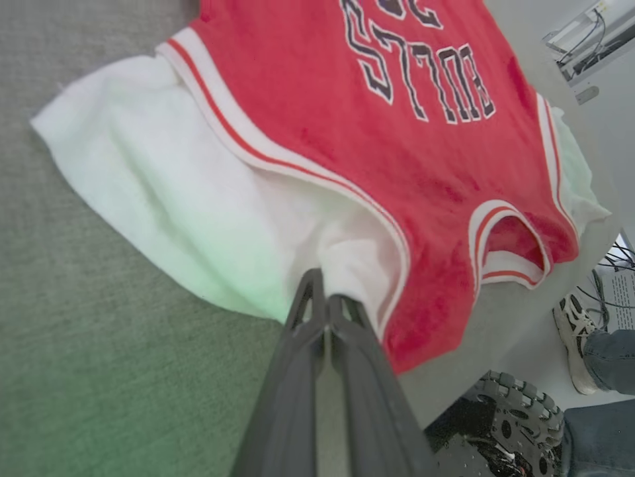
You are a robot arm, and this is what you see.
pixel (340, 307) range from camera ... 3.2 inches
pixel (454, 236) distance from lens ... 7.0 inches
closer to viewer pixel (222, 197) vs the knobbly black wheel @ (514, 411) ... pixel (222, 197)
pixel (340, 307) / the knobbly black wheel @ (514, 411) distance ... 20.1 inches
